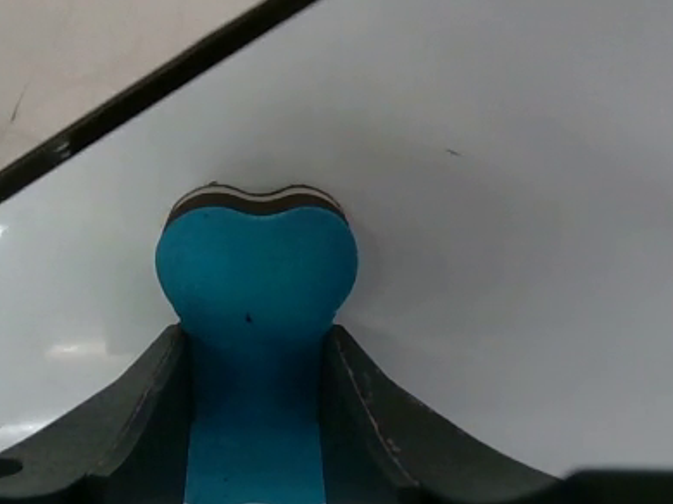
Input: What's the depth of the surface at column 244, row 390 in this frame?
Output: 0.14 m
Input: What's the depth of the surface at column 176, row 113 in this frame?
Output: 0.14 m
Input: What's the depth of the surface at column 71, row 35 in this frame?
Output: 0.33 m
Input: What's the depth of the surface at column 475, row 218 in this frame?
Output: 0.16 m
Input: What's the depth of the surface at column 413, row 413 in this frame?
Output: 0.10 m
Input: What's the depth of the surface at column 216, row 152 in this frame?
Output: 0.14 m
